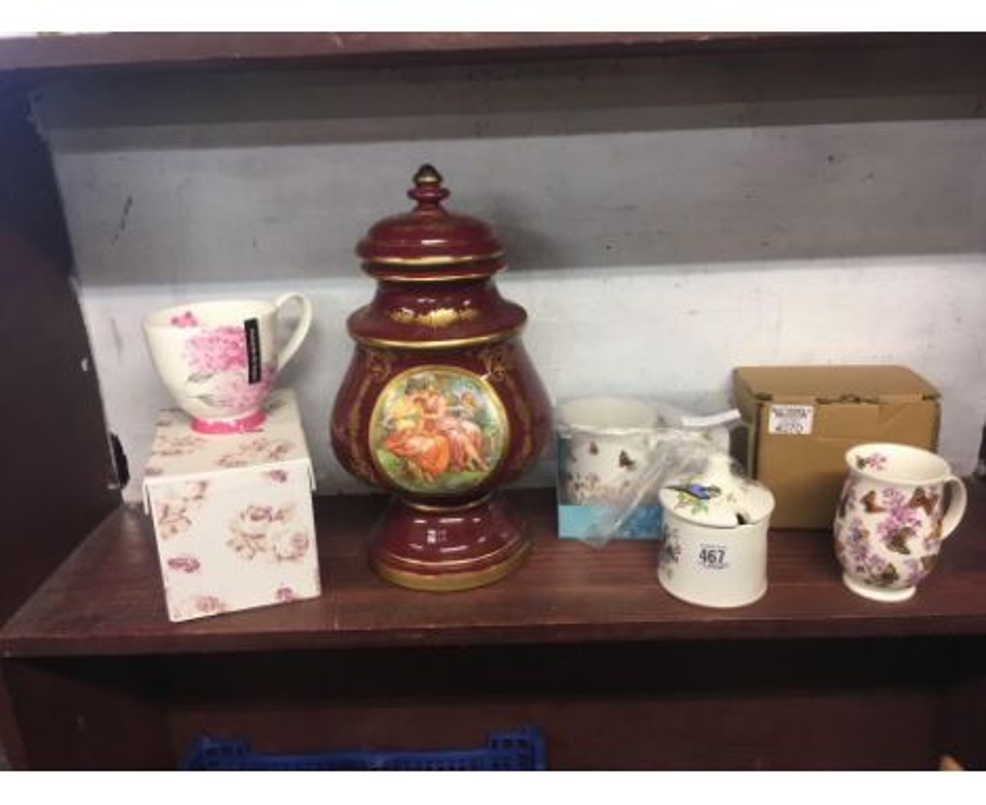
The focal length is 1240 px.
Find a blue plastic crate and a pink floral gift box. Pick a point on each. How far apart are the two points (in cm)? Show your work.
Blue plastic crate: pixel (376, 761), depth ~ 107.0 cm
Pink floral gift box: pixel (232, 513), depth ~ 85.7 cm
Gap across the image ~ 24.6 cm
Depth gap = 107.0 - 85.7 = 21.3 cm
Distance = sqrt(gap across the image**2 + depth gap**2) = sqrt(24.6**2 + 21.3**2) = 32.5 cm
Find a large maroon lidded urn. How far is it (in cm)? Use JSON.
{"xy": [441, 397], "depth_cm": 85.6}
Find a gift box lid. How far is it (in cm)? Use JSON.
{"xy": [226, 447], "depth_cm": 88.8}
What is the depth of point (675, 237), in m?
0.997
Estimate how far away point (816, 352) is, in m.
1.031
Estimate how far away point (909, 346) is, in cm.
102.9
